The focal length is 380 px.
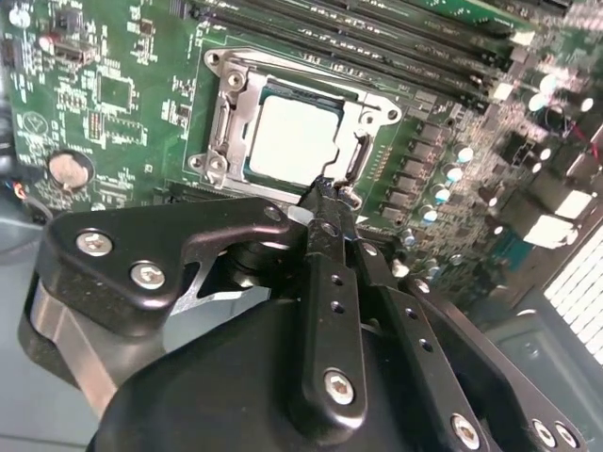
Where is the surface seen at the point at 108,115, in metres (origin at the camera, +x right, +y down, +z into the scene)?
(-0.099, -0.057, 0.193)

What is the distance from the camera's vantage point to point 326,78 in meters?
0.184

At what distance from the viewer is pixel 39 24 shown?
0.558ft

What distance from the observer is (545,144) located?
0.205m

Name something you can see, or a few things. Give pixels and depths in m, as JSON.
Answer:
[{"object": "cpu cover", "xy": [229, 113], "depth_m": 0.188}, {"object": "coin battery", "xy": [69, 168], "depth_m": 0.202}]

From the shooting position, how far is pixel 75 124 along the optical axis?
196 mm

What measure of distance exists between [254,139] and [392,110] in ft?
0.240

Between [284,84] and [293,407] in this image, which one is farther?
[284,84]

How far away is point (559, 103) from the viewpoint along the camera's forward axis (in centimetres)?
19.3

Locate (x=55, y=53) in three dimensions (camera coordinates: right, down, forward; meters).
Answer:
(-0.109, -0.076, 0.165)

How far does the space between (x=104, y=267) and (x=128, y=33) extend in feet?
0.495

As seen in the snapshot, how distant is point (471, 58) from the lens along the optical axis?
0.178m

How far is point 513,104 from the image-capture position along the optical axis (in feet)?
0.636

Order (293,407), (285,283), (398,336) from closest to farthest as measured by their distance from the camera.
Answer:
(293,407), (398,336), (285,283)

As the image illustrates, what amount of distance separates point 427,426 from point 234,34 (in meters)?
0.173

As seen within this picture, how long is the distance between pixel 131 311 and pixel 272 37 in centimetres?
15.0

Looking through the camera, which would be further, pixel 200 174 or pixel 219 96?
pixel 200 174

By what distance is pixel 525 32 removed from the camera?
0.156 meters
